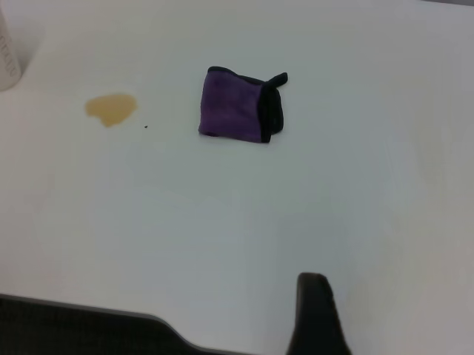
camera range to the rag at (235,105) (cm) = 60.7
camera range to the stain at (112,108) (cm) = 61.5
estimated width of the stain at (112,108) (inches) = 2.7
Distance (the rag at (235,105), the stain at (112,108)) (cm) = 16.7
